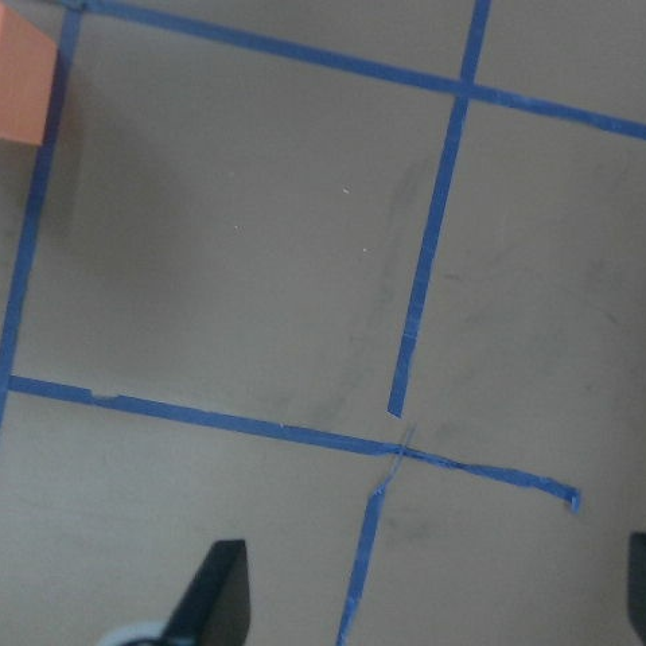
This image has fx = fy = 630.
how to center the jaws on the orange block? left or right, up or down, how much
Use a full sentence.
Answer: For the TCP to aim directly at the orange block, the required in-plane correction is 8.4 inches left and 7.0 inches up.
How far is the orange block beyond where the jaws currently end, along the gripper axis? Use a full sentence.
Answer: The remaining forward travel before the fingers are even with the orange block is 7.3 inches.
